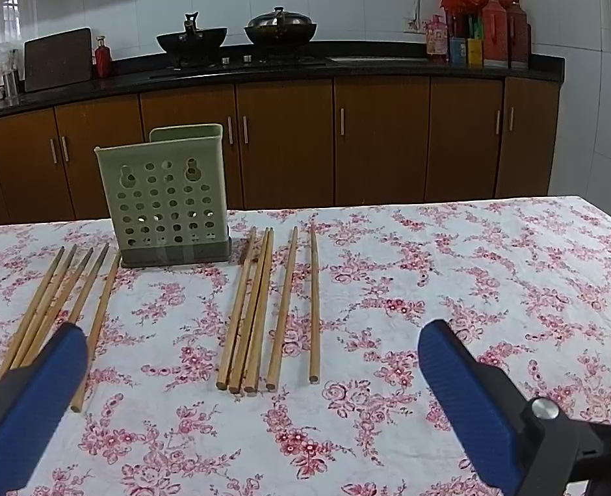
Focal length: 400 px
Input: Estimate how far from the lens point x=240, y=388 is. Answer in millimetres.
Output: 281mm
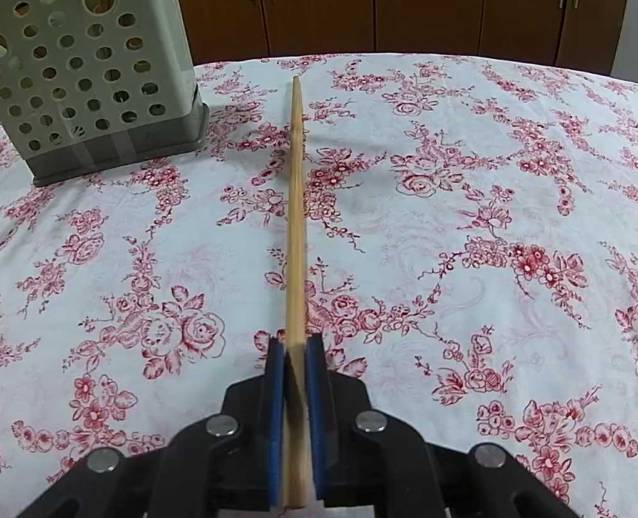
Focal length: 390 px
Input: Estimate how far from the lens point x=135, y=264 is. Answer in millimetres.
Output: 162mm
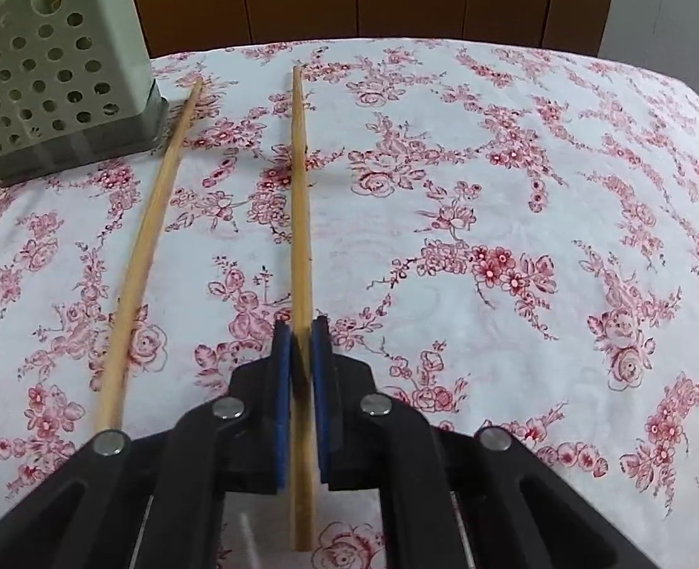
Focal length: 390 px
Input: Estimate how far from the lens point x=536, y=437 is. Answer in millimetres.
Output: 116mm
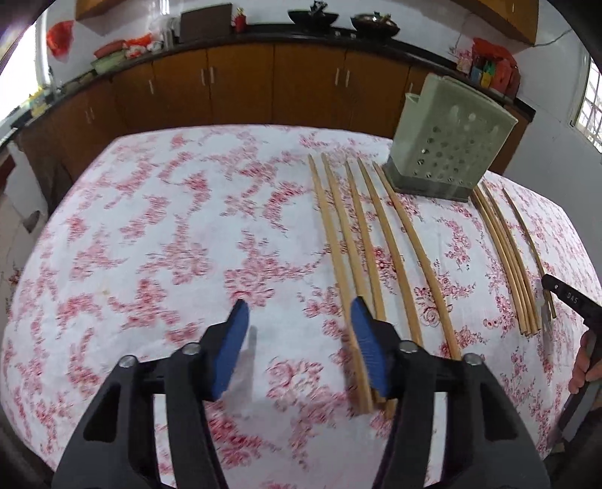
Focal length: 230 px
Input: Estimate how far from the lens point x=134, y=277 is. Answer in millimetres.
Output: 158mm
